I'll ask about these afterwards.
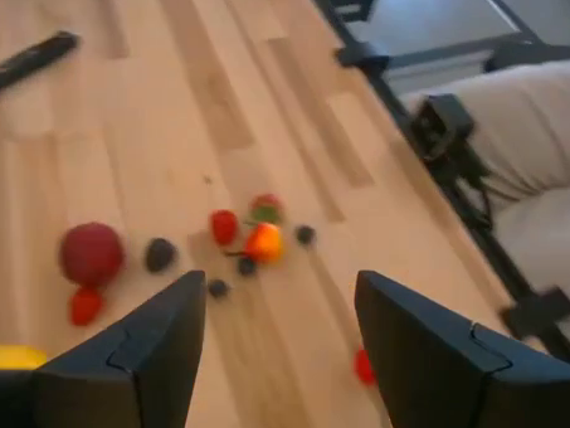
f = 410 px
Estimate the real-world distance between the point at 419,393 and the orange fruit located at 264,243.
9.2 inches
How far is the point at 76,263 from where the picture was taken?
10.5 inches
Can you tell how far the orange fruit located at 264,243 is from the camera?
12.0 inches
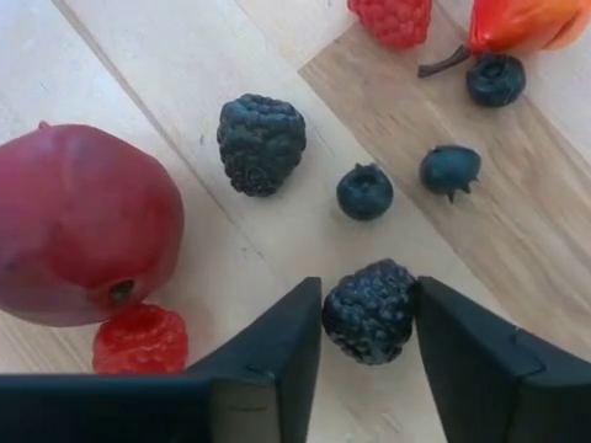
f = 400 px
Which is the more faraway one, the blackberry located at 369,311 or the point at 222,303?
The point at 222,303
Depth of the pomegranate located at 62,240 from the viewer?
3.2 inches
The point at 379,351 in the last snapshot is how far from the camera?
3.7 inches
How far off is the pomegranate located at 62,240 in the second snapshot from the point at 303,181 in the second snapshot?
2.4 inches
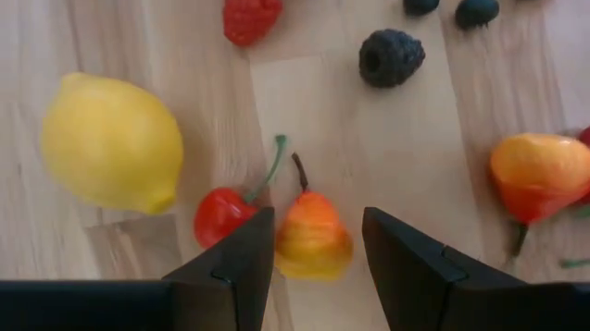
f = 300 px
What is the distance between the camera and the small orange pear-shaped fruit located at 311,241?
4.1 inches
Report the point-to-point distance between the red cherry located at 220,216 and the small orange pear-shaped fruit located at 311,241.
1.4 inches
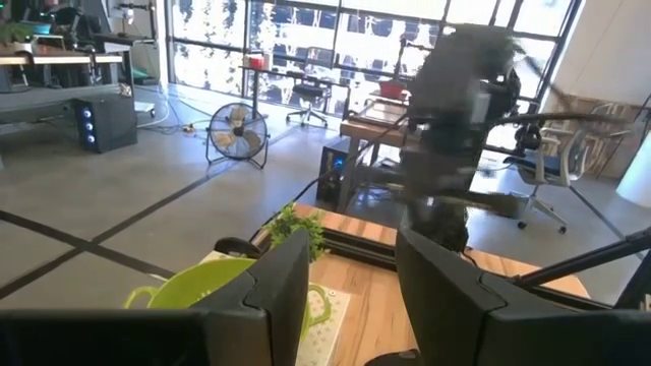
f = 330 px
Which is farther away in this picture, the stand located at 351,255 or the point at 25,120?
The point at 25,120
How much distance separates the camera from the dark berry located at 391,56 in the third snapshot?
4.5 inches
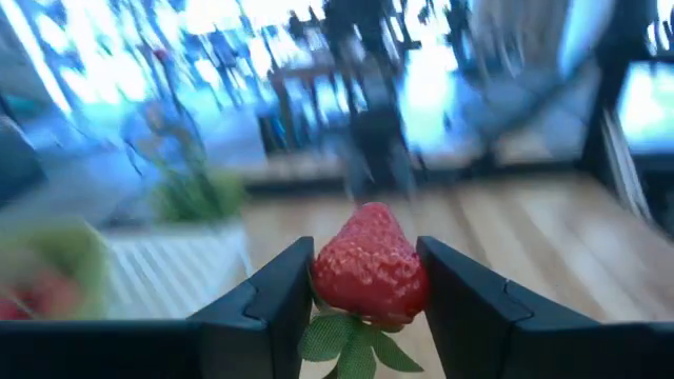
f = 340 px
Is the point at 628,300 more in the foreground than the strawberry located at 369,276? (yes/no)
No
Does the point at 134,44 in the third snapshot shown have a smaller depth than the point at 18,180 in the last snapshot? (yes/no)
Yes
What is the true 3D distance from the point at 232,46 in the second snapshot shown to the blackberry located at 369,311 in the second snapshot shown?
3.5 inches
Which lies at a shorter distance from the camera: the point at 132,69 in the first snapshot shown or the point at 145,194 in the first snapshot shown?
The point at 145,194 in the first snapshot shown
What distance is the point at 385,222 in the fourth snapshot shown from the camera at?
98.0 inches
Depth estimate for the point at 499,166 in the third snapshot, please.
4.5 inches
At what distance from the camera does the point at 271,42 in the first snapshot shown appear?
18.0 inches
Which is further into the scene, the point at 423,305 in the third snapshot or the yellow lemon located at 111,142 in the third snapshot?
The yellow lemon located at 111,142 in the third snapshot
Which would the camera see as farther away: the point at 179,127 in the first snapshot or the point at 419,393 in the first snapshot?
The point at 179,127 in the first snapshot
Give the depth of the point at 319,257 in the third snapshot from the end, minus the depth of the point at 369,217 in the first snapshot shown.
-10.0 inches
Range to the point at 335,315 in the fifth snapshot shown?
3.5 inches
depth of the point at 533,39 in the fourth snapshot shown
153.5 inches
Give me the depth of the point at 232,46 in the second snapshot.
4.9 inches
